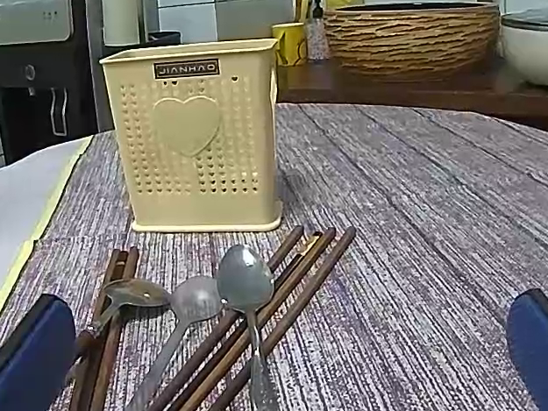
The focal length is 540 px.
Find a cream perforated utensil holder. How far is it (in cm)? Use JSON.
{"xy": [192, 138], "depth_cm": 43.4}
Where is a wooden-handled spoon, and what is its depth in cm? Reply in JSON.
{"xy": [138, 294], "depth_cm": 35.1}
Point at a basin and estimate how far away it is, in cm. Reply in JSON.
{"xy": [409, 37], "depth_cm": 97.6}
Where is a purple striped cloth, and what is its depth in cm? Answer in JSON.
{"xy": [418, 278], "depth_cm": 36.2}
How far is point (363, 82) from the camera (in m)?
1.067
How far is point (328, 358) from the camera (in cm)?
28.8
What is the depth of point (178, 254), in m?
0.419
